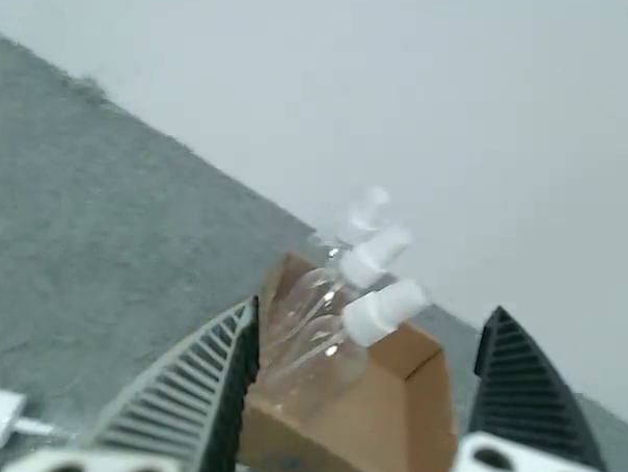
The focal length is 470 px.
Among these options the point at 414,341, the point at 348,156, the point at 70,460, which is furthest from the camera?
the point at 348,156

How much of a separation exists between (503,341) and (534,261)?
1.793 ft

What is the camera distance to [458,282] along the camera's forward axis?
2.052 feet

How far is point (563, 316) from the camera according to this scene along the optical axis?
621mm

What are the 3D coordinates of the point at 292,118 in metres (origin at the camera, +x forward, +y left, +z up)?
(0.556, 0.026, 0.140)

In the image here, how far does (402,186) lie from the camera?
575 mm

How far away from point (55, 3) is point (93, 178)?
258 mm

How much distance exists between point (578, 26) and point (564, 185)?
0.17 meters

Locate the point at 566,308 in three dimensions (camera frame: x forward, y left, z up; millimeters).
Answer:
(614, -329, -94)

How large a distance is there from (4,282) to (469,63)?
462 mm

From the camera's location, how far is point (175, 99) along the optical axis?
564 millimetres

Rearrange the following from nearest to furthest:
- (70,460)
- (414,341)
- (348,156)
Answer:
(70,460), (414,341), (348,156)

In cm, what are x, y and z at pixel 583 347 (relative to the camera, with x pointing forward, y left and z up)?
(63.8, -36.6, -15.2)

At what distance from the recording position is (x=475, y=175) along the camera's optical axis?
552 mm

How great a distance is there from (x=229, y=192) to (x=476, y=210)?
29.8 cm

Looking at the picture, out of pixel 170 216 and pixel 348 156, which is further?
pixel 348 156

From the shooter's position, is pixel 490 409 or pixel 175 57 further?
pixel 175 57

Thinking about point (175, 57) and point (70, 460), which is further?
point (175, 57)

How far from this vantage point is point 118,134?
480 millimetres

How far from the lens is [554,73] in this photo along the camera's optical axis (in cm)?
48.6

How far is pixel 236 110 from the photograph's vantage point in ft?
1.84

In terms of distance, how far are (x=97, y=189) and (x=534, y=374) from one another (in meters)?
0.40

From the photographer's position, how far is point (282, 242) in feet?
1.66
